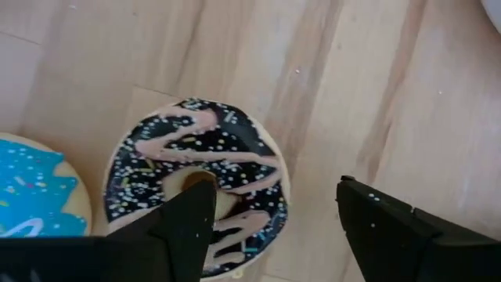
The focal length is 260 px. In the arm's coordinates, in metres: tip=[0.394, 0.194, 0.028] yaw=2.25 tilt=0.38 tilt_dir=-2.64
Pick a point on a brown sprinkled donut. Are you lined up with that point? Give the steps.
Brown sprinkled donut: at (223, 145)
Where the gripper would land: (276, 185)
Offset right in the image: about -0.022 m
Offset up in the image: about 0.017 m
Image right, in the arm's axes = (cos(yaw), sin(yaw)) = (cos(2.25), sin(2.25)) = (-0.628, 0.778)
Image up, in the arm's axes = (-sin(yaw), cos(yaw)) = (-0.778, -0.628)
Move = offset right * image right + offset up * image up = -0.022 * (-0.628, 0.778) + 0.017 * (-0.778, -0.628) = (0.001, -0.028) m
Target = tip + move = (0.394, 0.194) + (0.001, -0.028) = (0.395, 0.166) m
Length of the move = sqrt(0.001^2 + (-0.028)^2) = 0.028 m
Lined up (within 0.02 m)? 0.028 >= 0.02, so no
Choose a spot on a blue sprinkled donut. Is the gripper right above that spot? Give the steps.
Blue sprinkled donut: at (31, 199)
Where the gripper would land: (276, 185)
Offset right in the image: about -0.098 m
Offset up in the image: about -0.005 m
Image right, in the arm's axes = (cos(yaw), sin(yaw)) = (cos(2.25), sin(2.25)) = (-0.628, 0.778)
Image up, in the arm's axes = (-sin(yaw), cos(yaw)) = (-0.778, -0.628)
Move = offset right * image right + offset up * image up = -0.098 * (-0.628, 0.778) + (-0.005) * (-0.778, -0.628) = (0.065, -0.073) m
Target = tip + move = (0.394, 0.194) + (0.065, -0.073) = (0.459, 0.121) m
Length of the move = sqrt(0.065^2 + (-0.073)^2) = 0.098 m
Lined up (within 0.02 m)? 0.098 >= 0.02, so no
